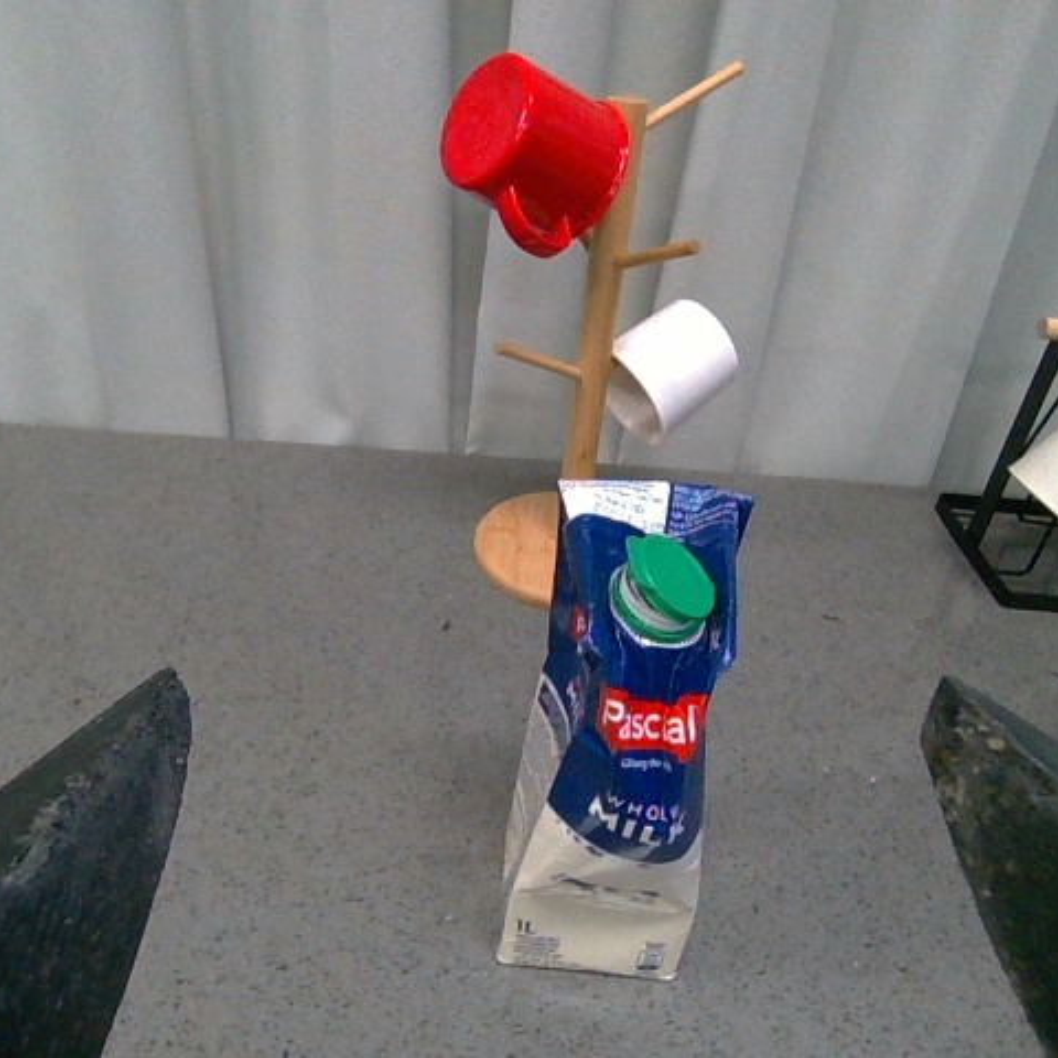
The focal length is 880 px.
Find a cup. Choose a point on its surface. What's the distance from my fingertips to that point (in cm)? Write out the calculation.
Where the fingertips would meet: at (557, 703), depth ≈ 10.2 cm
Cup: at (677, 358), depth ≈ 52.6 cm
Ahead = object depth - fingertip depth = 52.6 - 10.2 = 42.4 cm
Right of the fingertips ≈ 11.5 cm
Down from the fingertips ≈ -12.9 cm
Total distance = sqrt(ahead^2 + right^2 + down^2) = sqrt(42.4^2 + 11.5^2 + (-12.9)^2) = 45.8 cm
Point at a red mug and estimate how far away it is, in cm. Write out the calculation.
Location: (530, 144)
Opposite edges: (448, 114), (612, 200)
Span in the image = sqrt((612 - 448)^2 + (200 - 114)^2) = 185 px
Real span ≈ 9.2 cm
Depth = focal length * real span / span in the image = 880 * 9.2 / 185 = 43.8 cm
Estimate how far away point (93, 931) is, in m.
0.079
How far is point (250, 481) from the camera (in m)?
0.677
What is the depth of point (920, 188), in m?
0.604
